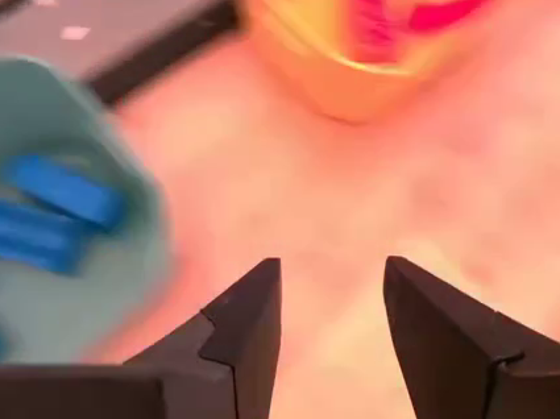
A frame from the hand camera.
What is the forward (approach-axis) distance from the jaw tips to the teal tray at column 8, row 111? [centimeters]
Approximately 13.3 centimeters.
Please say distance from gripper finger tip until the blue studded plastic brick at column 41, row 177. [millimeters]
Roughly 212 millimeters.
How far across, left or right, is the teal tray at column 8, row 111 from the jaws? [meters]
Around 0.164 meters left.
